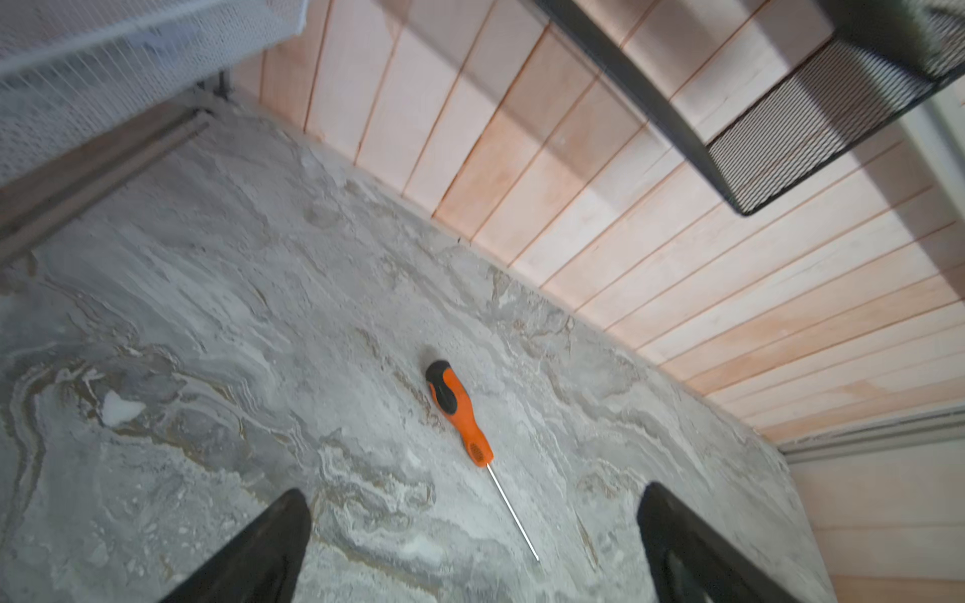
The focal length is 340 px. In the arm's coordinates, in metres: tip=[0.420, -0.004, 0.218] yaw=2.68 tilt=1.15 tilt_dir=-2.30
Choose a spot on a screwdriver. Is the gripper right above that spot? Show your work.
Screwdriver: pixel (450, 396)
Where the gripper would land: (318, 545)
Gap right in the picture ~ 0.084 m
Gap up in the picture ~ 0.109 m
Picture right, in the arm's axes = (cos(yaw), sin(yaw)) = (cos(2.68), sin(2.68)) = (-0.895, 0.445)
Picture up, in the arm's axes = (-sin(yaw), cos(yaw)) = (-0.445, -0.895)
Move = gap right * picture right + gap up * picture up = 0.084 * (-0.895, 0.445) + 0.109 * (-0.445, -0.895) = (-0.124, -0.060) m
New position = tip + move = (0.420, -0.004) + (-0.124, -0.060) = (0.296, -0.064) m
Distance to move = sqrt((-0.124)**2 + (-0.060)**2) = 0.138 m
Lined up (within 0.02 m)? 0.138 >= 0.02, so no
